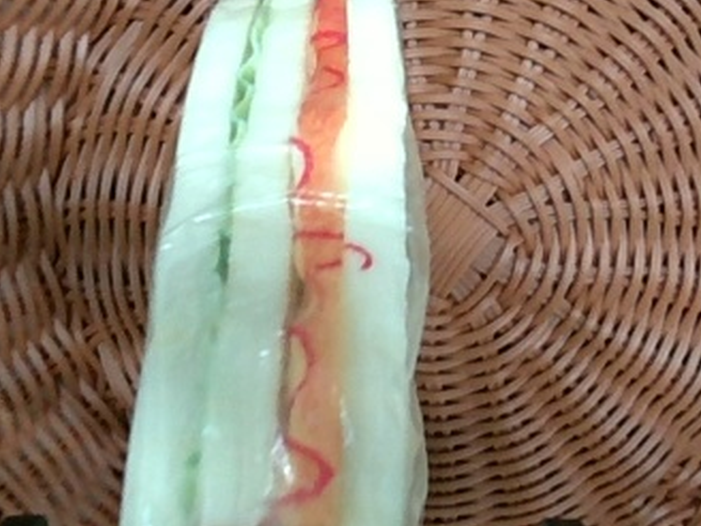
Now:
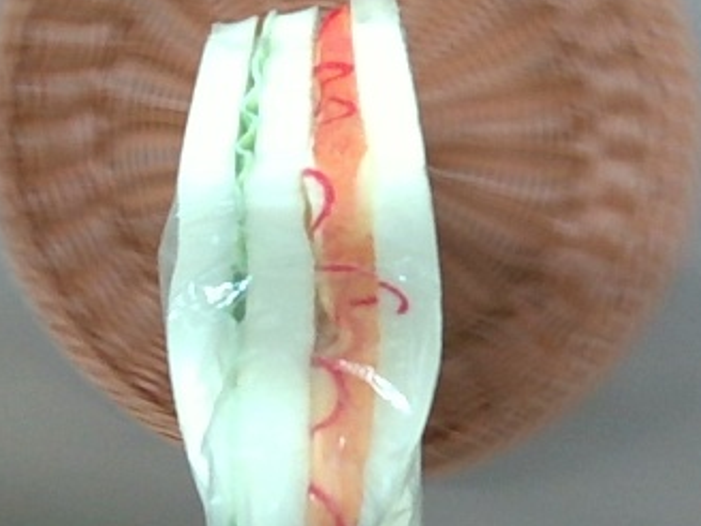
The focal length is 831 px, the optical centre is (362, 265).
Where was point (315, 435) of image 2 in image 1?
moved
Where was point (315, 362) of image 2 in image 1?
moved
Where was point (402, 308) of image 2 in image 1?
moved
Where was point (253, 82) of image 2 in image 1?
moved
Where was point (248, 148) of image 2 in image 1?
moved
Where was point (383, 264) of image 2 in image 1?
moved
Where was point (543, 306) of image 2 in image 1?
out of view
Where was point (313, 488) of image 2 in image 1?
moved
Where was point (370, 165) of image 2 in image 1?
moved
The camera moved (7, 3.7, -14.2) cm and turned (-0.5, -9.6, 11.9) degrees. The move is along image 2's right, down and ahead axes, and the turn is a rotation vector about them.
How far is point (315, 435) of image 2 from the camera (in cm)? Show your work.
Same point in image 1: it moved, so can't triangulate
Depth ≈ 13.3 cm
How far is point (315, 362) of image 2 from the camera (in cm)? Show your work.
Same point in image 1: it moved, so can't triangulate
Depth ≈ 13.8 cm
